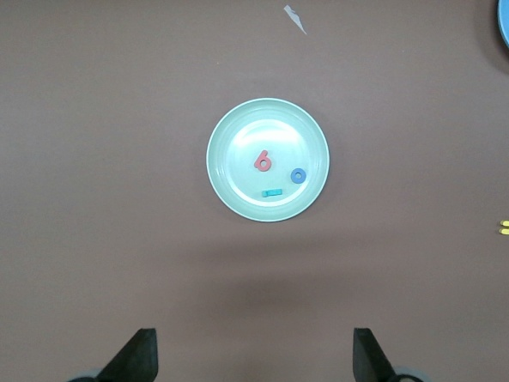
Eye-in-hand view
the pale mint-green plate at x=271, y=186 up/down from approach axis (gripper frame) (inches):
up: 2.6
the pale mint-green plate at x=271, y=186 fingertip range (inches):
16.0
